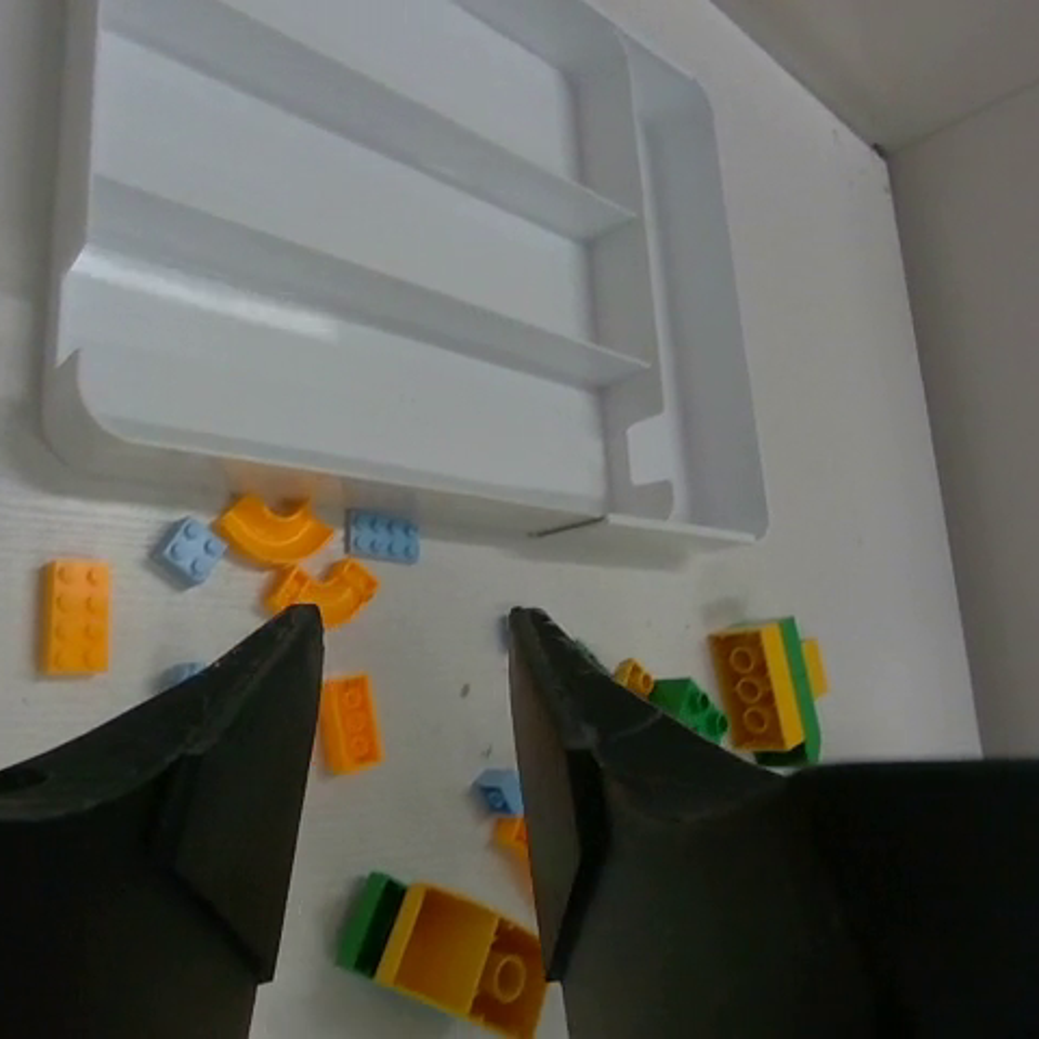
[request] Choose false or true: the green brick seen at (371,921) is to the right of the orange two-by-four brick seen at (76,585).
1) false
2) true
[reply] 2) true
[request] If you stood facing the lens, would the green brick seen at (371,921) be on your right compared to the orange two-by-four brick seen at (76,585)?
1) no
2) yes
[reply] 1) no
